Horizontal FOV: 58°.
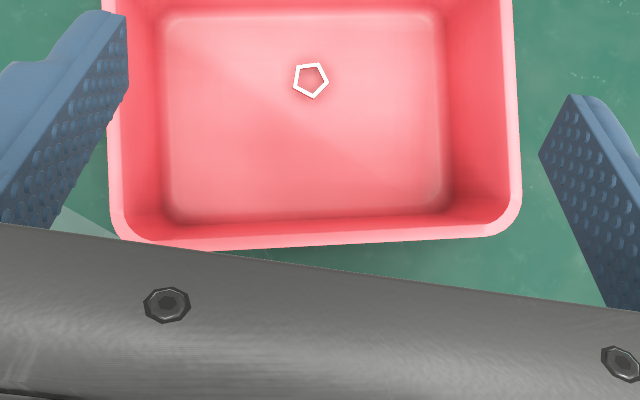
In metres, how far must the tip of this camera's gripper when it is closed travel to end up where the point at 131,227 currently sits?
0.152

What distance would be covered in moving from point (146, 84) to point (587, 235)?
9.72 inches

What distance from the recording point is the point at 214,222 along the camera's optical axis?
1.099 feet

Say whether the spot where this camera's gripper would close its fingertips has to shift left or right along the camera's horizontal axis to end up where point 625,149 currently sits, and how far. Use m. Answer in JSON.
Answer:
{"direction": "right", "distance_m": 0.061}

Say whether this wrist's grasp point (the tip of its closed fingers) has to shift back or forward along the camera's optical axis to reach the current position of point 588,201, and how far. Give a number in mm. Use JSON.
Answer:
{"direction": "back", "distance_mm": 18}

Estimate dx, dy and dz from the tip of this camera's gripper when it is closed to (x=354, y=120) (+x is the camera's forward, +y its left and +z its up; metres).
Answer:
(0.198, -0.014, 0.019)

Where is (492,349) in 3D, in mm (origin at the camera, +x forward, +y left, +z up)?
(63, -19, -16)

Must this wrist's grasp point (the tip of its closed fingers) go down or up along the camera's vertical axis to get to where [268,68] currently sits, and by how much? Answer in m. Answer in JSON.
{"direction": "up", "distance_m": 0.049}

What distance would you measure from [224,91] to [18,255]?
11.35 inches

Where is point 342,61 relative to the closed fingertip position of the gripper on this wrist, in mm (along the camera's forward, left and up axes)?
(198, -6, 54)

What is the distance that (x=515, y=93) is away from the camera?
0.921ft

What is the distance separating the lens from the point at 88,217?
0.333 meters

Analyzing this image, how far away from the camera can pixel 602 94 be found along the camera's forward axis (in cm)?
36.5

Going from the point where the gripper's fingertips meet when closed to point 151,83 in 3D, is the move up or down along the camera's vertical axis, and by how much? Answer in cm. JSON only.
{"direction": "up", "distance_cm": 3.6}

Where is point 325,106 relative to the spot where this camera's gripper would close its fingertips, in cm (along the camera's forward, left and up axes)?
(19.6, 0.4, 2.7)

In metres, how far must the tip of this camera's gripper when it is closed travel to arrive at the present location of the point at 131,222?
0.156

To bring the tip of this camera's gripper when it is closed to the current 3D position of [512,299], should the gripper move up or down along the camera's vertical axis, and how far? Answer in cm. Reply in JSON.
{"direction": "down", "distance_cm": 4.0}

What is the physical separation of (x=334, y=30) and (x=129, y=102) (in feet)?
0.438

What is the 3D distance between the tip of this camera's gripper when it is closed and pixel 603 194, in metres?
0.065

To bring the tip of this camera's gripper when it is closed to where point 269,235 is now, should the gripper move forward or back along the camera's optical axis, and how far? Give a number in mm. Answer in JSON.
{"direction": "forward", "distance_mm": 118}
